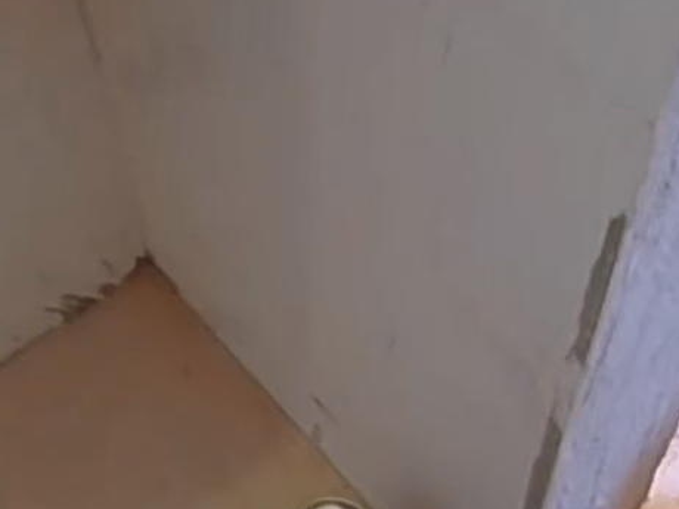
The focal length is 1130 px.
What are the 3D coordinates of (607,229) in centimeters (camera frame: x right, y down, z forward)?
(10.5, -1.0, 44.1)

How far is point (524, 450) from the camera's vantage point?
612 millimetres

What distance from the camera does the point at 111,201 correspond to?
0.966 m

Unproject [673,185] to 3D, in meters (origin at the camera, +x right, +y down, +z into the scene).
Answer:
(0.132, -0.027, 0.445)

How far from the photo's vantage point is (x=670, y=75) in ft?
1.235

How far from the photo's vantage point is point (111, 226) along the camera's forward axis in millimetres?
988

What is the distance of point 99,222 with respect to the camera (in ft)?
3.207

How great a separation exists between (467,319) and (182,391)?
1.427ft

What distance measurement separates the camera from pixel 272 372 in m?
0.945

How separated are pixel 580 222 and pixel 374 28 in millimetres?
135

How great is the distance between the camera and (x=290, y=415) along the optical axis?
939 millimetres

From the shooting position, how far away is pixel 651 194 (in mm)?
433

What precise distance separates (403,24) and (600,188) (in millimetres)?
120

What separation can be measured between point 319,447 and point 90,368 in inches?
8.83

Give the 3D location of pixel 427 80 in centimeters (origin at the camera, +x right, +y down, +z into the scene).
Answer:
(3.9, -7.5, 49.8)

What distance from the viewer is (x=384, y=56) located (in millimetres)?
523
